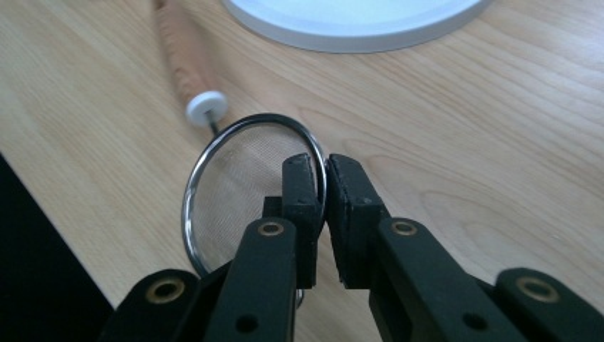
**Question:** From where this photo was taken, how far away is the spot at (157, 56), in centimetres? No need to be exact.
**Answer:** I'd say 20 cm.

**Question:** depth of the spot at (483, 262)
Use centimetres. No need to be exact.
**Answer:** Depth: 13 cm.

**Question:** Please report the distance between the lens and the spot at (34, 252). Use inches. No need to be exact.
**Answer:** About 6 in.

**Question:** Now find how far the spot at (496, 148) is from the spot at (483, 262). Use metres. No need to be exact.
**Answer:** Looks like 0.05 m.

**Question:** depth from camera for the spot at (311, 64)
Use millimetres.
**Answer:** Roughly 178 mm from the viewpoint.

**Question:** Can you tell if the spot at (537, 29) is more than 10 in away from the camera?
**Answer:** nope

